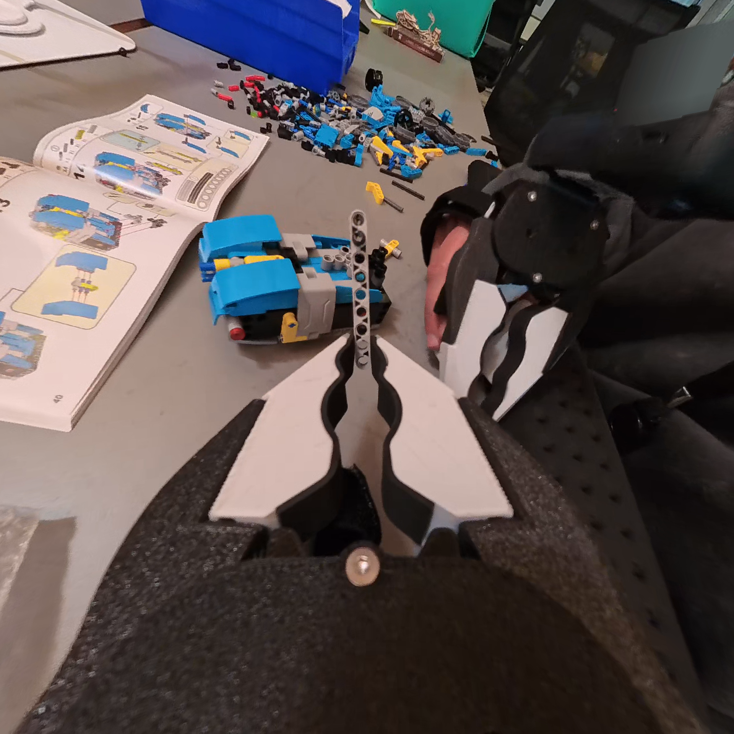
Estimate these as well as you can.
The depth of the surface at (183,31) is 0.44 meters.
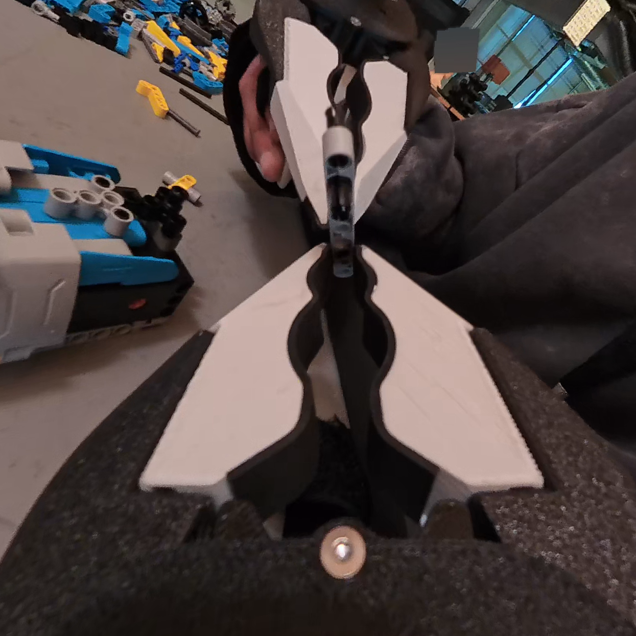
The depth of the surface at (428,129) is 0.30 meters.
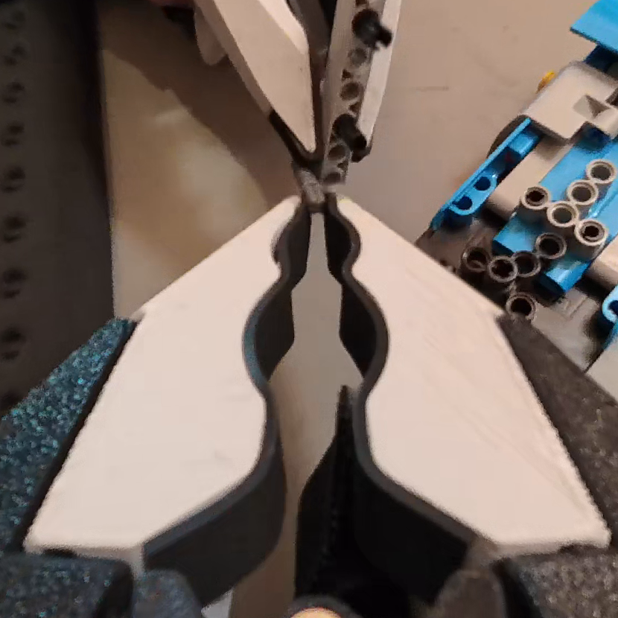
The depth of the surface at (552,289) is 0.15 meters.
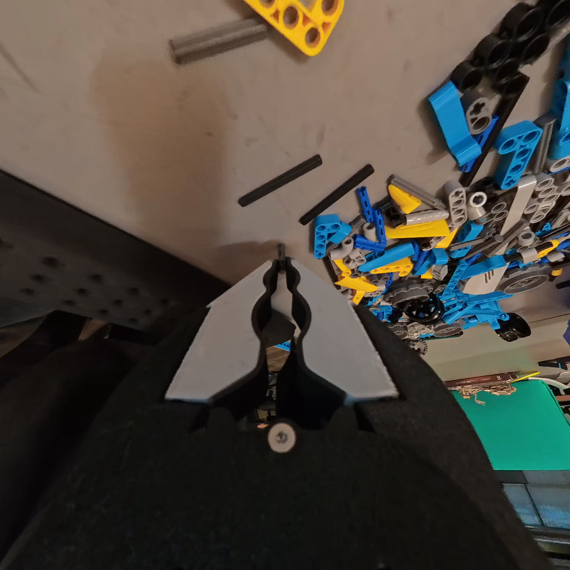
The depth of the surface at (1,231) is 0.11 meters.
